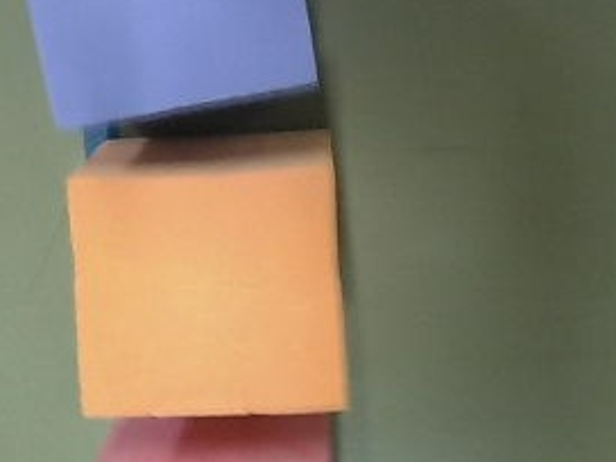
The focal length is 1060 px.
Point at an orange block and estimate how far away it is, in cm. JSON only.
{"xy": [207, 279], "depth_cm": 23.9}
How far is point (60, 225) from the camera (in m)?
0.296
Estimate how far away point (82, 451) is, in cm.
30.9
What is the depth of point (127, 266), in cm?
24.0
